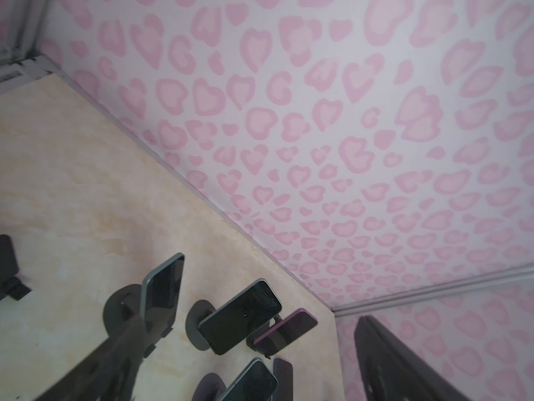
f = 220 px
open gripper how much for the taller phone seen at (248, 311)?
Roughly 7.2 centimeters.
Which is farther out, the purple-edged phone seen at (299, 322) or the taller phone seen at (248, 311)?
The purple-edged phone.
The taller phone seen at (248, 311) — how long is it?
Roughly 14.5 centimeters.
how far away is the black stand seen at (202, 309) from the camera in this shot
Roughly 47.0 centimeters.
